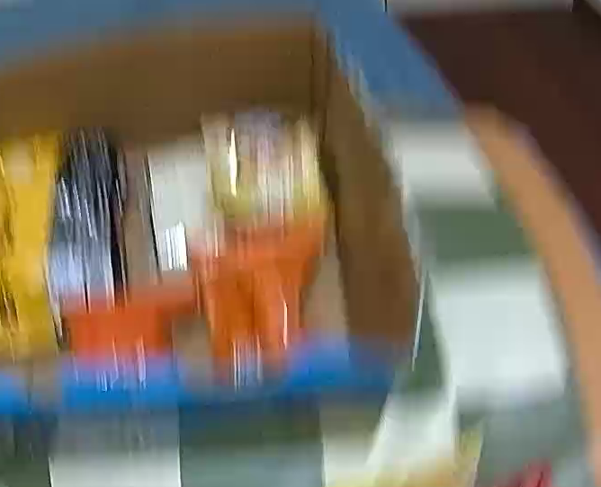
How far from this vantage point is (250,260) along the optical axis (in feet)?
1.050

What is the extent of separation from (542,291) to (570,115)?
151.6cm

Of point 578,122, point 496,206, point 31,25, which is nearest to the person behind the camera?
point 496,206

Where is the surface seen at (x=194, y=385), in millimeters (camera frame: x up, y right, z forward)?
(-53, -40, 202)

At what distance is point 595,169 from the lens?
4.807 ft

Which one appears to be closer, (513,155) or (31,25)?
(513,155)

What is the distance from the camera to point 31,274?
1.049ft

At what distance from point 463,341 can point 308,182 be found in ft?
0.449

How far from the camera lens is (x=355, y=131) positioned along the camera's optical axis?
311mm

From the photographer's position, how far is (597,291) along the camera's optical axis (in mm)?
335

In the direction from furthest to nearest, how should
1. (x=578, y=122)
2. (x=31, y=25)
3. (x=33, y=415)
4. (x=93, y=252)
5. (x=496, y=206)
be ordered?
(x=578, y=122) > (x=31, y=25) > (x=496, y=206) > (x=93, y=252) > (x=33, y=415)

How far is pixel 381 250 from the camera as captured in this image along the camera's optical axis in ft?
0.906

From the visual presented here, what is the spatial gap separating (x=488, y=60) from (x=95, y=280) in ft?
5.764

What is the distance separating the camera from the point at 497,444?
29.0cm

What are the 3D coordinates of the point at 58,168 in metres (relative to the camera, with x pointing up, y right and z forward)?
(0.058, -0.167, 0.365)

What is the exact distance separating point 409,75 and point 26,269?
81.9 cm

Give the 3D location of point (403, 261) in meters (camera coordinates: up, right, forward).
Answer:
(-0.007, 0.046, 0.247)

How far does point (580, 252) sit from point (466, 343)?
0.117 m

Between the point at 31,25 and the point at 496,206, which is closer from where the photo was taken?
the point at 496,206

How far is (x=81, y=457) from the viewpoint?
0.283m

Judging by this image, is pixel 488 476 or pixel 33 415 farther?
pixel 488 476

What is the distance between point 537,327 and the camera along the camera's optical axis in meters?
0.323

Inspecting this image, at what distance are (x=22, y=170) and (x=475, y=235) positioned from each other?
1.042ft
